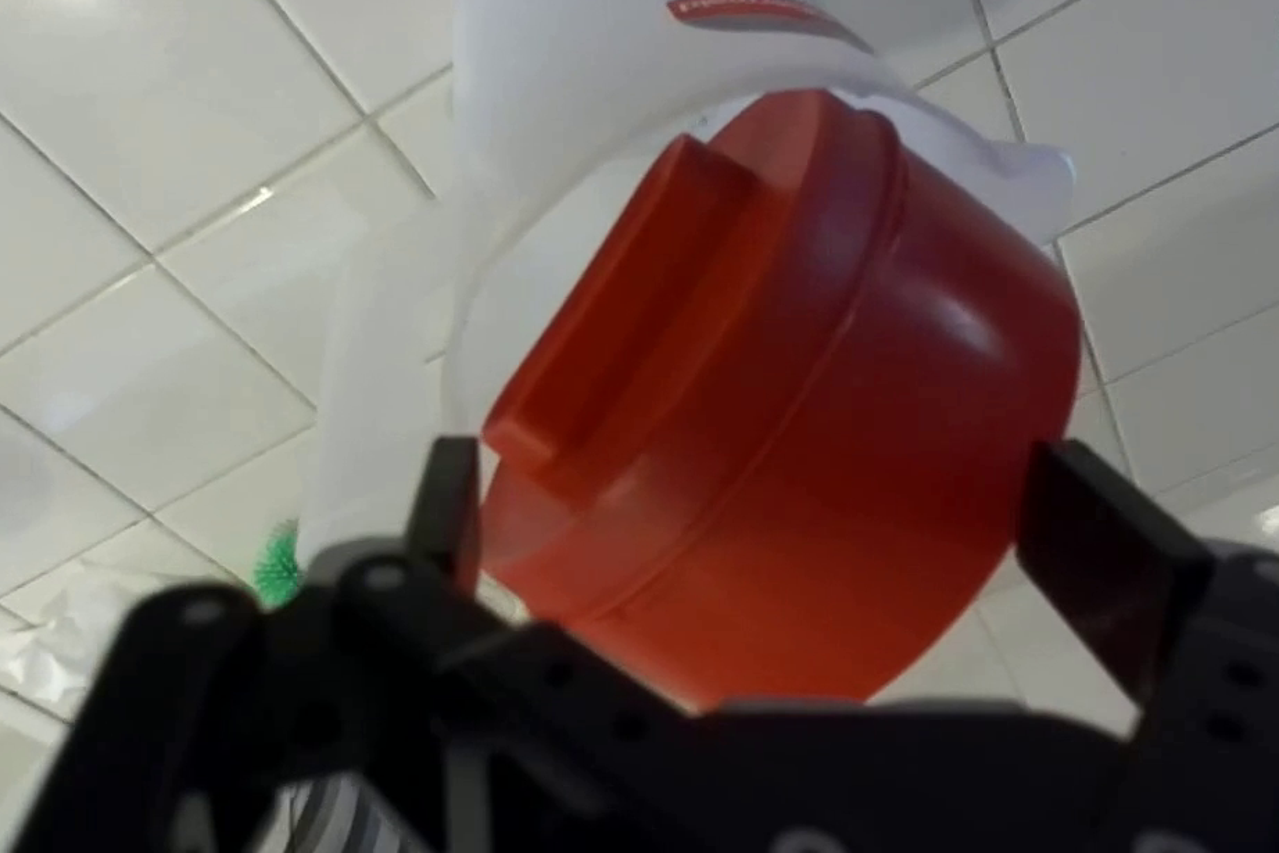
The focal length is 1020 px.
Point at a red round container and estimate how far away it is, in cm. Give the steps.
Location: (788, 393)
Edge pixels: (580, 280), (1000, 558)
Size in pixels = sqrt((1000 - 580)**2 + (558 - 280)**2) = 504 px
True size ~ 8.4 cm
Distance = focal length * true size / size in pixels = 1020 * 8.4 / 504 = 17.0 cm
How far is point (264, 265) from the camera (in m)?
0.43
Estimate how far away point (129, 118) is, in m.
0.39
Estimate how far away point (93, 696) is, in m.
0.09
